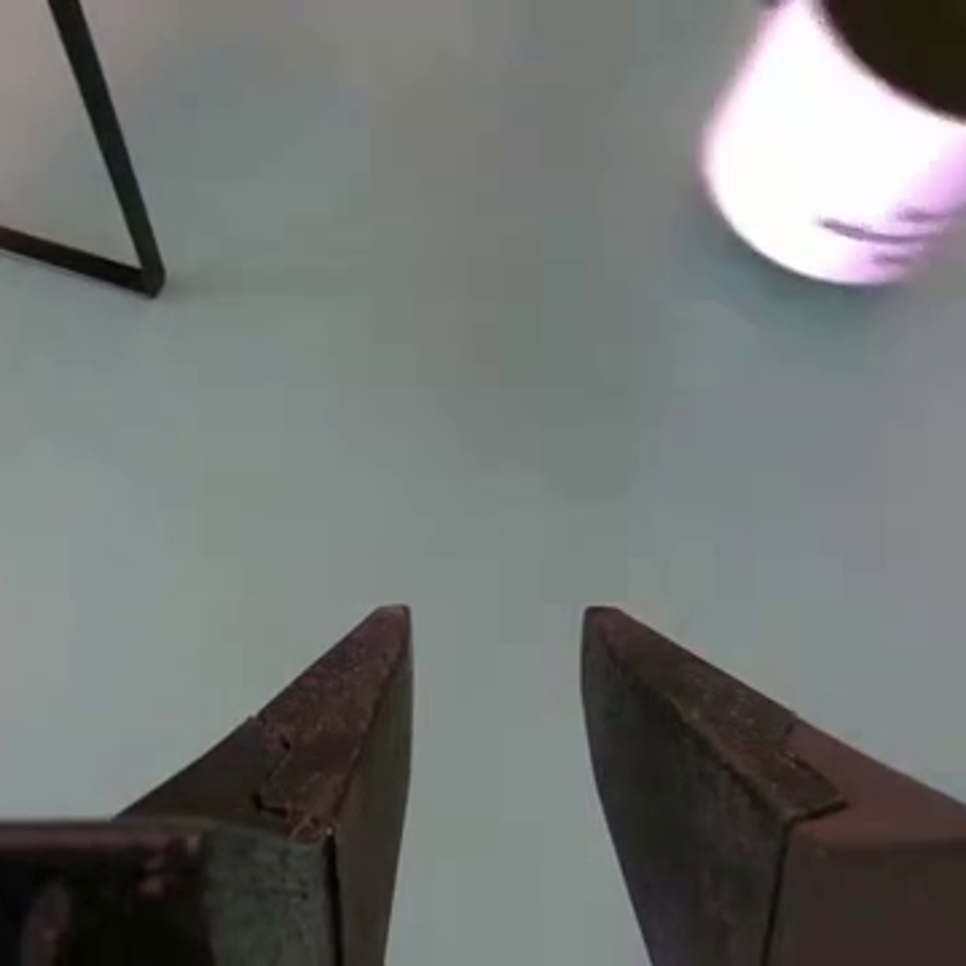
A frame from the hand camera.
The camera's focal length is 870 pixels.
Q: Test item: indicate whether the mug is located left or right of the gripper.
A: right
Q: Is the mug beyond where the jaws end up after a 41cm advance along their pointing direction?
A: No
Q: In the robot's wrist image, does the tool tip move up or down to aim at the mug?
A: up
